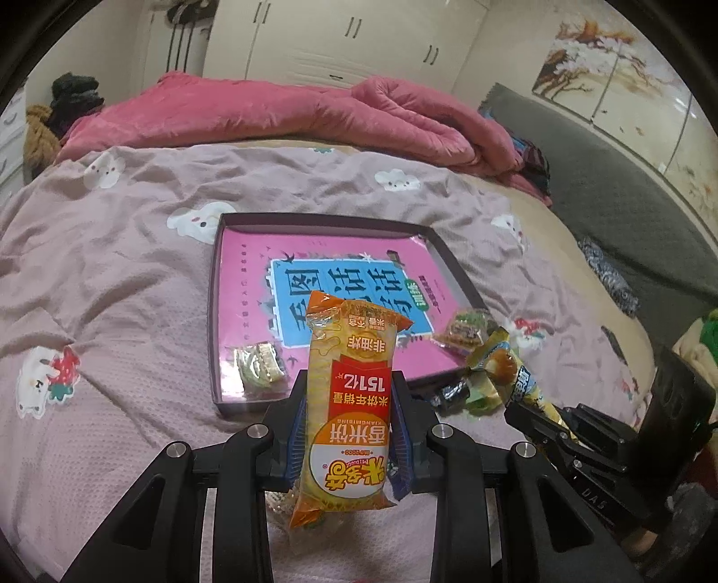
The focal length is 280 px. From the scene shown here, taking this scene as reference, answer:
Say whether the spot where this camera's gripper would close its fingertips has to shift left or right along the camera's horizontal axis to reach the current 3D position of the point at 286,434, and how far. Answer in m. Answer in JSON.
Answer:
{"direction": "left", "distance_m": 0.021}

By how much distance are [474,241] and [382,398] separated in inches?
16.61

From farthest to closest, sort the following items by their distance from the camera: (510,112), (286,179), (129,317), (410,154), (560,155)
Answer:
(510,112) → (560,155) → (410,154) → (286,179) → (129,317)

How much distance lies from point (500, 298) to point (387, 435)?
1.182 feet

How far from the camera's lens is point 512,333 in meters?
0.350

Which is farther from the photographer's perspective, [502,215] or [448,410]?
[502,215]

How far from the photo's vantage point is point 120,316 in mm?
198

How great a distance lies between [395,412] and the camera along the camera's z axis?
9.4 centimetres

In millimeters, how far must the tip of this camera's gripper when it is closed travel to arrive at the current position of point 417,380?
115

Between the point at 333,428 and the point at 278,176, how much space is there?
421 mm

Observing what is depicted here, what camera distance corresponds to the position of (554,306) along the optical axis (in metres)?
0.434

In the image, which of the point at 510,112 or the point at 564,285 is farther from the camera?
the point at 510,112

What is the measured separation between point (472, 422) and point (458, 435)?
0.681 ft

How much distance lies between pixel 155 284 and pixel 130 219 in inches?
5.27

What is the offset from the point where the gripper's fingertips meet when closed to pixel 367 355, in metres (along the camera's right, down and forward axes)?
(0.006, -0.016, -0.023)

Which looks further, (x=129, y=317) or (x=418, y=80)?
(x=418, y=80)

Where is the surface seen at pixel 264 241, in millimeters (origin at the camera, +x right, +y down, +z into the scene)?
(-107, -79, 316)

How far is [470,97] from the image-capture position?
197.7cm

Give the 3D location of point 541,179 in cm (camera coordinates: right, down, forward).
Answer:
(105.5, -71.8, 116.6)

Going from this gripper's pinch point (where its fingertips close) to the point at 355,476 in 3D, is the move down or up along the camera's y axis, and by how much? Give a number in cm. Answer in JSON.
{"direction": "down", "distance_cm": 2.8}

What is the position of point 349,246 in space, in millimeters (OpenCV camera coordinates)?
(-5, -79, 357)

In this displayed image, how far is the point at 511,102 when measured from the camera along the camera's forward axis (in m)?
1.359

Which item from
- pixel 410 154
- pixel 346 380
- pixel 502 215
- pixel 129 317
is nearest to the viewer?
pixel 346 380

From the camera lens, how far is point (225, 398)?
0.627 ft

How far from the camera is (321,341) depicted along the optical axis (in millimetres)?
106

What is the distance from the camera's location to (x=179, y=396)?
177mm

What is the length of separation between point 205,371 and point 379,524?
0.611ft
